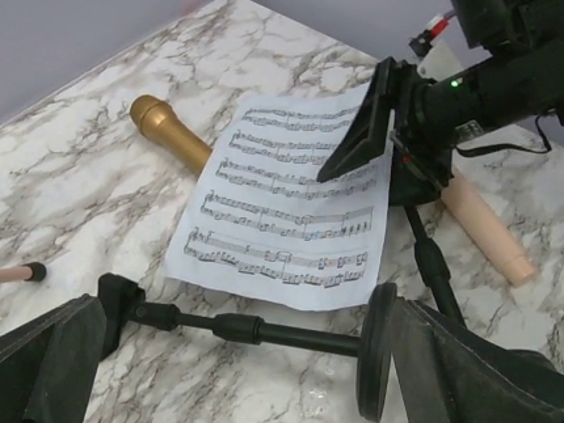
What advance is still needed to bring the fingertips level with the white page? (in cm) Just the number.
26.4
